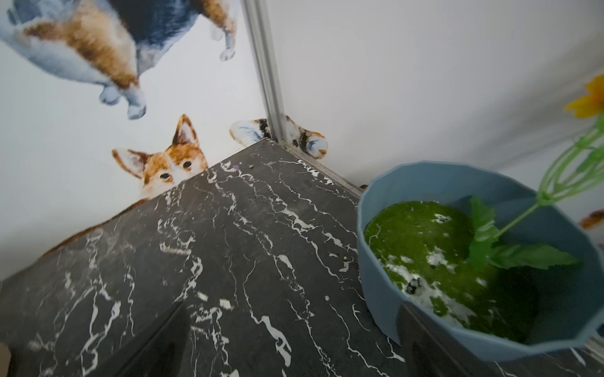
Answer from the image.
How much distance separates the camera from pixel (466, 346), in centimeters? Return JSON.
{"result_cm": 11.3}
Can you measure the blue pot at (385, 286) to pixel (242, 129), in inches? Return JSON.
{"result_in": 17.6}
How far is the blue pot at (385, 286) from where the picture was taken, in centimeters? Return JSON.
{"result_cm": 13.2}
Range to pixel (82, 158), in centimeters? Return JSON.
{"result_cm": 35.2}
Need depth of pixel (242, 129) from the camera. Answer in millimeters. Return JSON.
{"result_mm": 497}
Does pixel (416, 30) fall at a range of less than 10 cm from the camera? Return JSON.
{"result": false}
